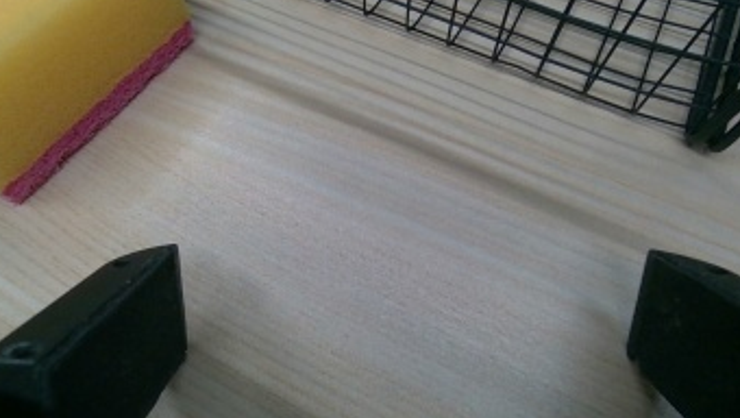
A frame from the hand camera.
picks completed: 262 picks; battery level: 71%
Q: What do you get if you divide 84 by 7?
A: It's 12.
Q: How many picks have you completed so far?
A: I have completed 262 picks.
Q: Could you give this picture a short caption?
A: Gripper above a pale wooden tabletop
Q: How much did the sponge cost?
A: I can't tell from the photo.
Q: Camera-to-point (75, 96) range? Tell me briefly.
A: Somewhere near 111 mm.
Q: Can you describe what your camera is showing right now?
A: A pale wood-grain surface lies between two dark gripper fingers, with part of a yellow and pink sponge at the upper left and a black wire mesh object at the upper right.
